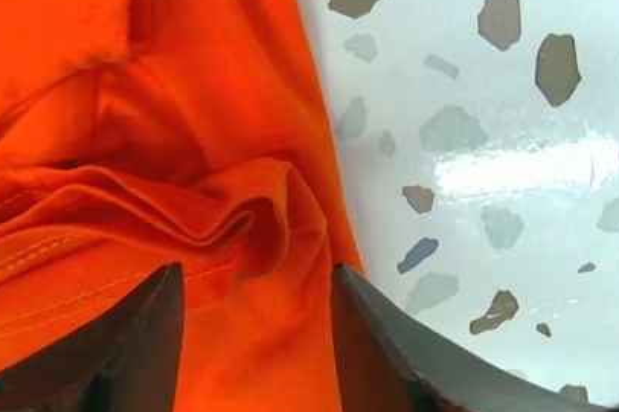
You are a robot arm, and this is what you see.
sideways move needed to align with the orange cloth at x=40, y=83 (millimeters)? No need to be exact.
I need to move sideways to line up with the orange cloth, and the move is 62 mm left.
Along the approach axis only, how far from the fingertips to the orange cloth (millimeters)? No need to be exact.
The approach-axis offset between the TCP and the orange cloth is 55 mm.
